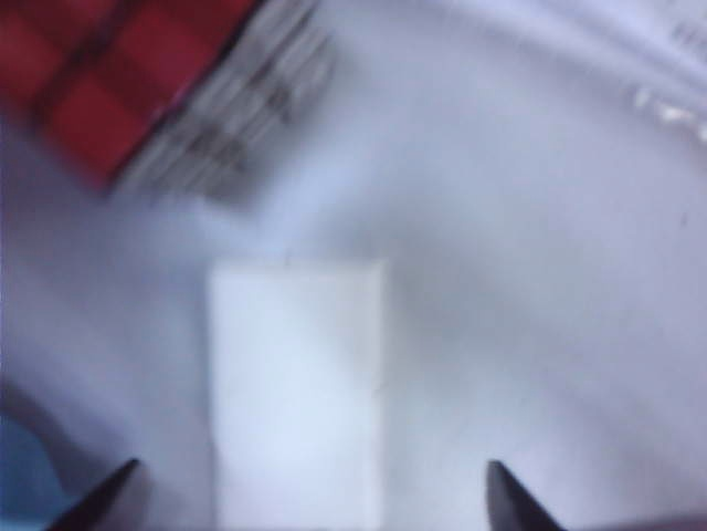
<question>I want to know how far the tabletop at (530, 278) is from the camera. I need it in cm.</question>
<answer>14.7</answer>
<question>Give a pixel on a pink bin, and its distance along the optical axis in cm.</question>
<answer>No pink bin in this image.</answer>
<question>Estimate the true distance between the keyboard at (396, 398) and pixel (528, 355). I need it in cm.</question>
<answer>No keyboard visible.</answer>
<question>How far does the camera sit from pixel (293, 377) in cm?</question>
<answer>15.3</answer>
